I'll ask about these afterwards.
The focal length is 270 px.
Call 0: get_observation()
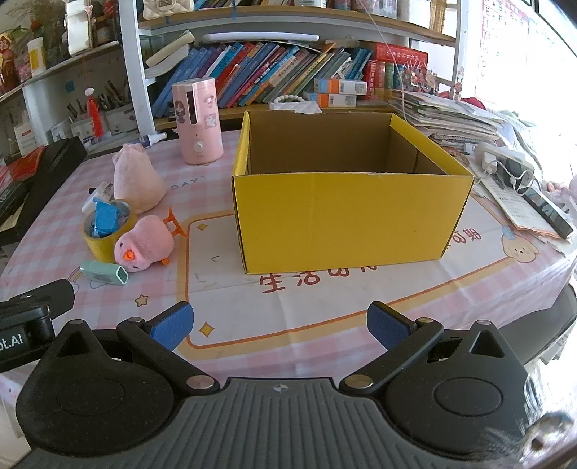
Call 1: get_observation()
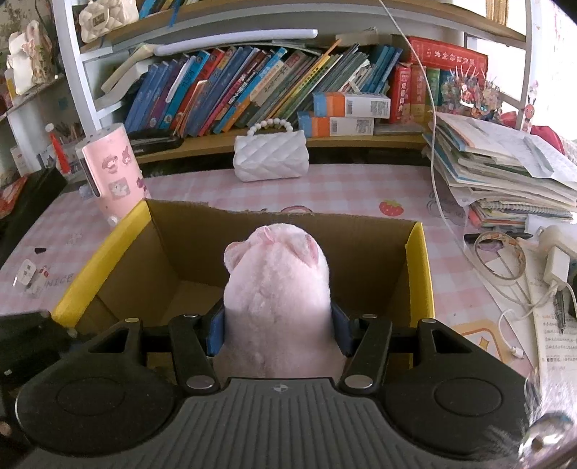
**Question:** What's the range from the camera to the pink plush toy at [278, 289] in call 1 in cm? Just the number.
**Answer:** 10.6

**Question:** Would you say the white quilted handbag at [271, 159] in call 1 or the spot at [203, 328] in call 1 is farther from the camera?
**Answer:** white quilted handbag at [271, 159] in call 1

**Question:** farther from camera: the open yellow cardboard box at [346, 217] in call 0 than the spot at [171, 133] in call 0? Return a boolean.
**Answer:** false

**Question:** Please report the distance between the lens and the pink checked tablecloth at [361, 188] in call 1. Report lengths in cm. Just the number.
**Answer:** 42.1

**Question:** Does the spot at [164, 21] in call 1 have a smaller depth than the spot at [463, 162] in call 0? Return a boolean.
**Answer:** true

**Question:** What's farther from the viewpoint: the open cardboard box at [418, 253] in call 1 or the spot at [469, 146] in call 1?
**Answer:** spot at [469, 146] in call 1

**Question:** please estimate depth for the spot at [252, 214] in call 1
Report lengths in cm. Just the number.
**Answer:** 20.4

